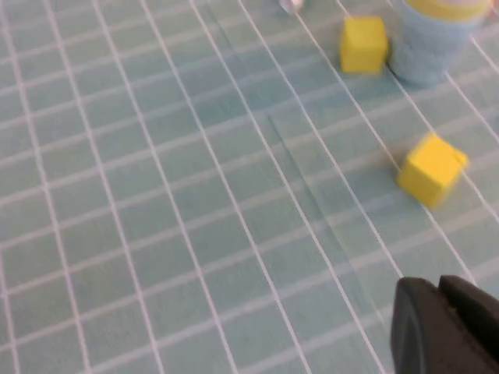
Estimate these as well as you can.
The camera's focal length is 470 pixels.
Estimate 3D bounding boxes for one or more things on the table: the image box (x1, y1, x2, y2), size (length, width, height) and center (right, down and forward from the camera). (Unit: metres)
1. yellow cube: [398, 134, 469, 207]; [0.040, 0.039, 0.037]; [0.148, -0.011, 0.393] m
2. yellow cube: [340, 16, 388, 73]; [0.039, 0.037, 0.040]; [0.107, -0.133, 0.460] m

